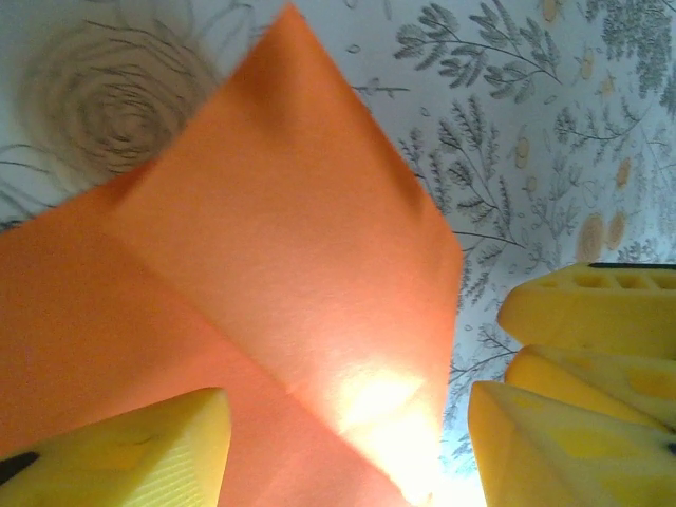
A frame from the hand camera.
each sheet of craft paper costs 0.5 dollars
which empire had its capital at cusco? the inca empire
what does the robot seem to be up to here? it looks like it's folding an orange sheet of paper.
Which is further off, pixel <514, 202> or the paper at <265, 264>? pixel <514, 202>
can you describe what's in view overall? a bright orange sheet with a folded-over part lies on a pale surface printed with grey leaves and flowers. yellow ribbed gripper fingers reach in from the bottom left and the right. strong light falls on the lower part of the sheet.
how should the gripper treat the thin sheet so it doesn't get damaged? pinch it gently by an edge
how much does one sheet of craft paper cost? one sheet costs 0.5 dollars.
